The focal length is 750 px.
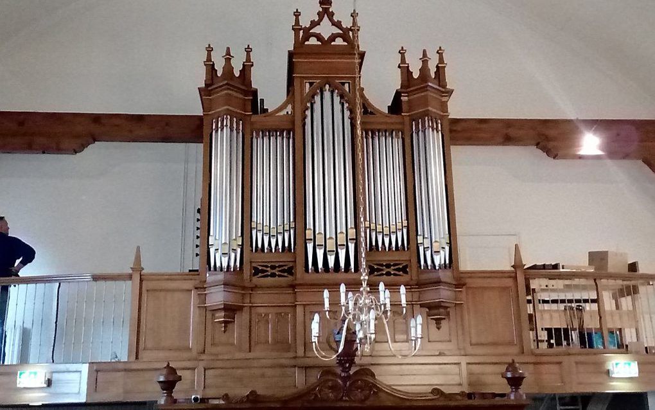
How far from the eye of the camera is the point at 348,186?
916cm

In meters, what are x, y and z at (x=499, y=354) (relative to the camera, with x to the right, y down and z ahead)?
(2.04, 1.76, 8.84)

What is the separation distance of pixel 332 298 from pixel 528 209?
4.25 metres

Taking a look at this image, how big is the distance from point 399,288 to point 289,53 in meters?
3.40

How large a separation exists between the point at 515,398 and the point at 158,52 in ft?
24.8

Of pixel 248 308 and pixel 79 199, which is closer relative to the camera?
pixel 248 308

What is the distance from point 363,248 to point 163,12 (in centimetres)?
613

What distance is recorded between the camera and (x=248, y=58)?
9578 mm

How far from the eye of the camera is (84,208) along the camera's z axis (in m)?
11.0

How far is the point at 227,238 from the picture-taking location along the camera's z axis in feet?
29.0

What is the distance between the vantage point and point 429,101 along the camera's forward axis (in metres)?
9.56

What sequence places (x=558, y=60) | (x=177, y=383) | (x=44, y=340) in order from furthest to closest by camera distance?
(x=558, y=60) → (x=44, y=340) → (x=177, y=383)

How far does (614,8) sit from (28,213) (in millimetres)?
9172

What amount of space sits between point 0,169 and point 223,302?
469cm

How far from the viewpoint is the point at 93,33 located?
11.6 meters

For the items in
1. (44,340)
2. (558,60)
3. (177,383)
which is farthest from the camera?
(558,60)

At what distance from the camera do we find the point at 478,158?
11.7 metres

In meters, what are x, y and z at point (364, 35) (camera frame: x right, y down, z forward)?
(0.59, -2.70, 11.94)

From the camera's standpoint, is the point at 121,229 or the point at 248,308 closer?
the point at 248,308

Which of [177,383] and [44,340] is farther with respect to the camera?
[44,340]

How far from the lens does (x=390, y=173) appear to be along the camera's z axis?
933 cm

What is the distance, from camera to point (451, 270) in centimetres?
894

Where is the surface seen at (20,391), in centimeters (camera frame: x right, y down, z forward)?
(-348, 211, 850)
